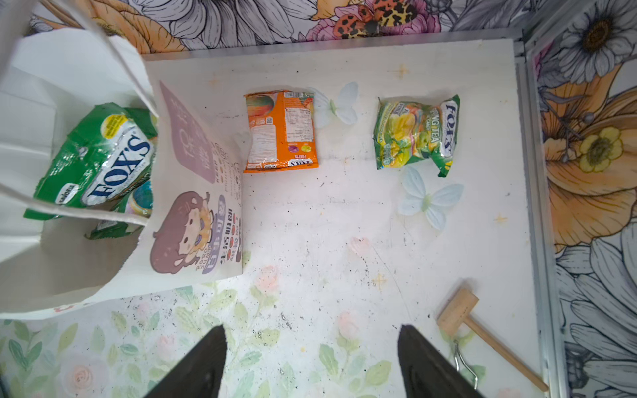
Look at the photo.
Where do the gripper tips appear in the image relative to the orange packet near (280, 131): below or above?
below
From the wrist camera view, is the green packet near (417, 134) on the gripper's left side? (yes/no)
no
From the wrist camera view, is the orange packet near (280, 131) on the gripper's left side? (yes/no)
yes
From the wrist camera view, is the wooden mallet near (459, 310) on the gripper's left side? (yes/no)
no
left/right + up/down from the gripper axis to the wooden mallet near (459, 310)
235 mm right, 201 mm down
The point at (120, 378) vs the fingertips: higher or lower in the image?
lower
